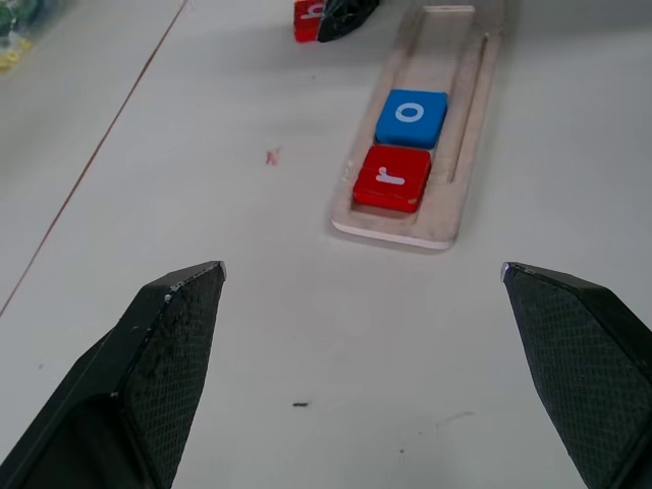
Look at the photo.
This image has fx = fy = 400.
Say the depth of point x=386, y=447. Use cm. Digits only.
13.4
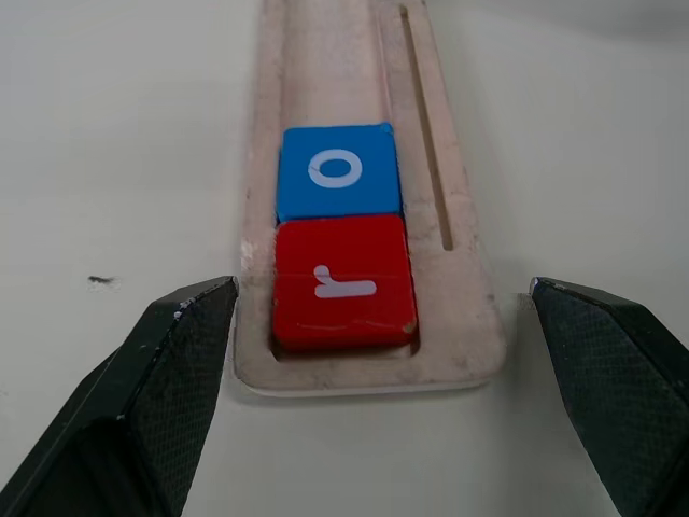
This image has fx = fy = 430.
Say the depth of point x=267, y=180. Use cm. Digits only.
11.4
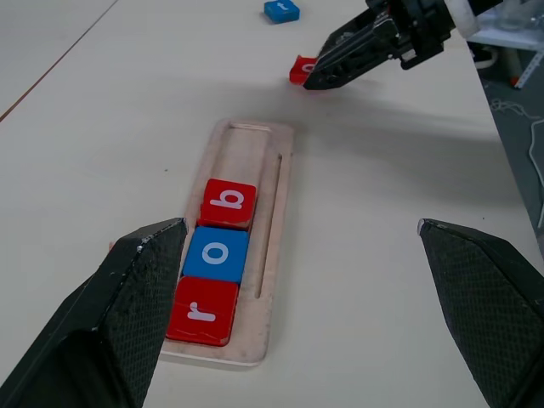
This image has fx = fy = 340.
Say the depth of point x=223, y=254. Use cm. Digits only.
17.9
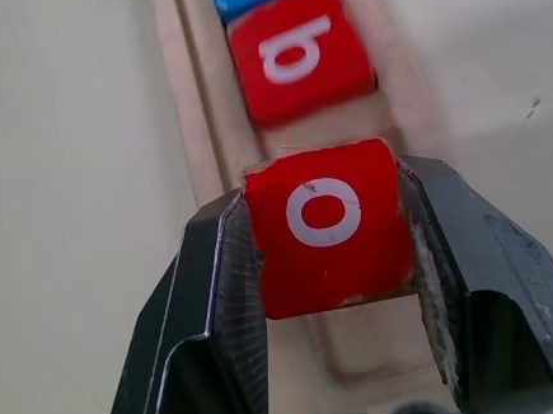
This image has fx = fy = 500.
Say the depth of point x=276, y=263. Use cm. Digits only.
10.2
